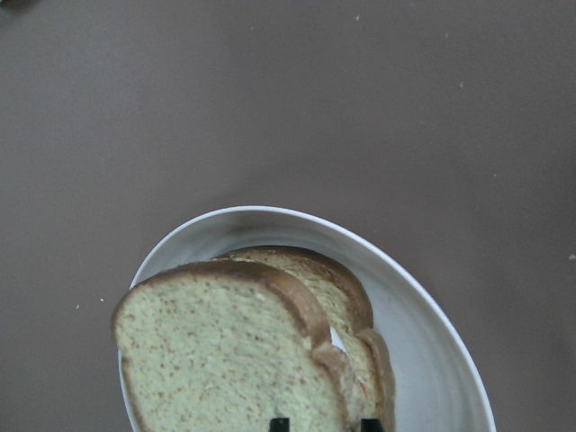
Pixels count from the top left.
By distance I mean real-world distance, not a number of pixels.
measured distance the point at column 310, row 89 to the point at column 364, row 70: 2.7 cm
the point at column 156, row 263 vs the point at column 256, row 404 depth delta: 6.3 cm
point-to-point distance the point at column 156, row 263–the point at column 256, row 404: 9.9 cm
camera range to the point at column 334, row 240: 18.2 cm
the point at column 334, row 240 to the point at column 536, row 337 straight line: 9.0 cm
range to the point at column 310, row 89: 19.6 cm
